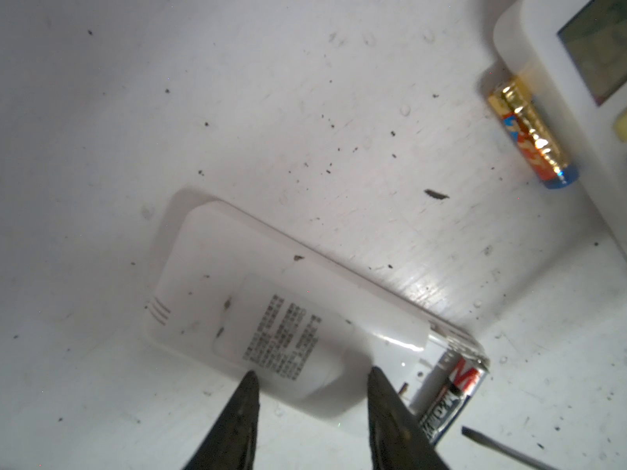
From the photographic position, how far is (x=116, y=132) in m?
0.092

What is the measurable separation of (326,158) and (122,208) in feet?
0.254

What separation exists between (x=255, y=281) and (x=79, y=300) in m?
0.075

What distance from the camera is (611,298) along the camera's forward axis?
11.4cm

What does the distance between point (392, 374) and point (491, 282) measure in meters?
0.054

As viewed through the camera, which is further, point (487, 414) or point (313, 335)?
point (487, 414)

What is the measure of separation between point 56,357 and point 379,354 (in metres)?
0.130

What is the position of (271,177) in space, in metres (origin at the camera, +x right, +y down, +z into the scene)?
(-0.016, -0.020, 0.097)

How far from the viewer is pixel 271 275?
0.291 feet

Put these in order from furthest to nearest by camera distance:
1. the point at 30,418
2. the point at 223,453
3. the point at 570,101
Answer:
the point at 30,418 → the point at 570,101 → the point at 223,453

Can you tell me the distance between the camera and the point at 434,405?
0.351ft

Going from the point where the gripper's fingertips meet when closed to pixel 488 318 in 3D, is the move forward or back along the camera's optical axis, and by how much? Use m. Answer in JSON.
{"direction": "forward", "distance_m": 0.018}

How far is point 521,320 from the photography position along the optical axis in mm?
114

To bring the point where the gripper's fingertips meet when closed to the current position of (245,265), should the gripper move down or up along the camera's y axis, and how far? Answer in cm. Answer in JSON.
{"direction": "up", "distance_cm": 4.0}

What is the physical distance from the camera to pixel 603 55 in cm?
8.1

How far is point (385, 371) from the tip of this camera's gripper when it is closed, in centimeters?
2.8

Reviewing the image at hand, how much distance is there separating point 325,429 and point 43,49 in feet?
0.571

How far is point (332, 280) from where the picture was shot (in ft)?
0.303

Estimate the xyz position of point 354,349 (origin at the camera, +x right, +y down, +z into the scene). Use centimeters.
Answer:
(1.4, 3.8, 9.5)

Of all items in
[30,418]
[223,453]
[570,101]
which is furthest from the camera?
[30,418]

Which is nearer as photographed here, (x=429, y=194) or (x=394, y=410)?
(x=394, y=410)

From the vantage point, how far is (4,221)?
0.096 metres

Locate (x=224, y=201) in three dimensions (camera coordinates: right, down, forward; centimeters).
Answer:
(-3.3, -1.2, 9.8)

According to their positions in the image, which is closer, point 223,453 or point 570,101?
point 223,453

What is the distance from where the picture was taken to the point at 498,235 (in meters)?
0.105

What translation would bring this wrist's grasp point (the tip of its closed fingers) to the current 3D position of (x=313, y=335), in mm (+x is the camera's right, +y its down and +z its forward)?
(2, -16, -2)

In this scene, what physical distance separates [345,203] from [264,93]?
4.6 centimetres
